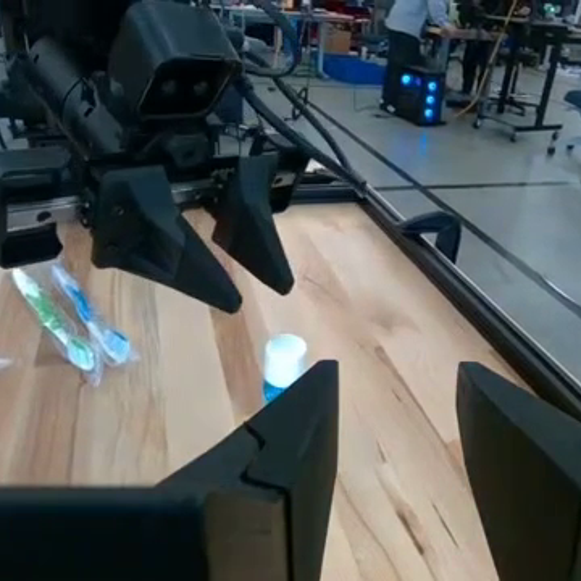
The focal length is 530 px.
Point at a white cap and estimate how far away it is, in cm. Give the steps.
Location: (284, 363)
Edge pixels: (263, 361), (305, 361)
Size in the image = 305 - 263 = 42 px
Real size ≈ 2.2 cm
Distance = focal length · real size / size in the image = 530 · 2.2 / 42 = 27.8 cm
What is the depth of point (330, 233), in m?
0.630
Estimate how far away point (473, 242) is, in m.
2.714
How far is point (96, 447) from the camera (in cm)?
32.1
